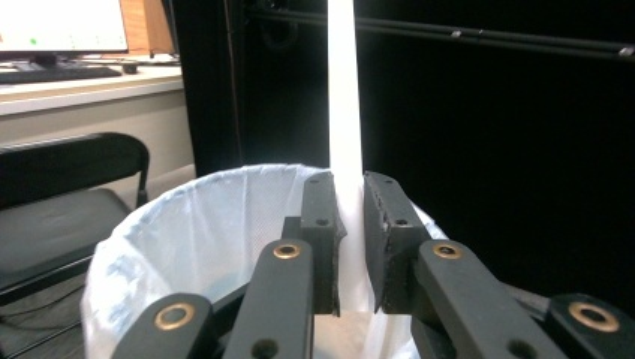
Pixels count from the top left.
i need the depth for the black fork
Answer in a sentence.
No black fork in view, so I can't say.
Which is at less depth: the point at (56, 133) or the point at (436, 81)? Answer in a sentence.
Measured from the camera, the closer of the point at (56, 133) and the point at (436, 81) is the point at (436, 81).
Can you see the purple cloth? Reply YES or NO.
NO
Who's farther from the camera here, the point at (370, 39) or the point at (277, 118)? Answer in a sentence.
In terms of distance to the camera, between the point at (370, 39) and the point at (277, 118) the larger belongs to the point at (277, 118).
